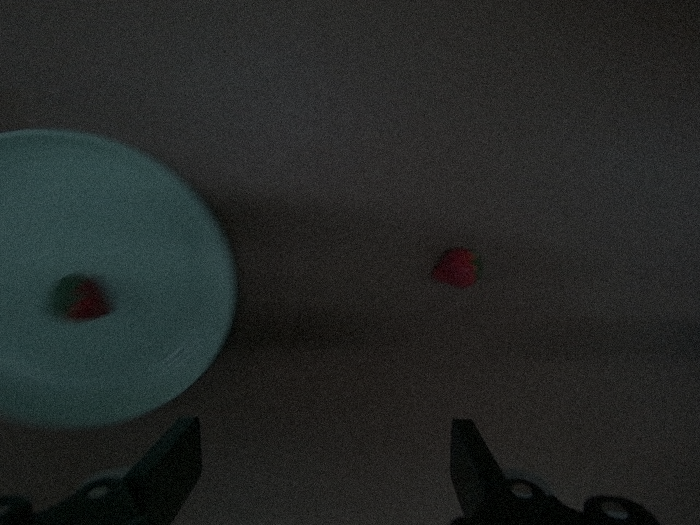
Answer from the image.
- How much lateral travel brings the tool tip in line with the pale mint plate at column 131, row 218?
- About 13.9 cm to the left.
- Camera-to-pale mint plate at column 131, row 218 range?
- Estimated at 28.4 cm.
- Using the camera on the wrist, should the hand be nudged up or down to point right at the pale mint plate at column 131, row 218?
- Go up to aim at the pale mint plate at column 131, row 218.
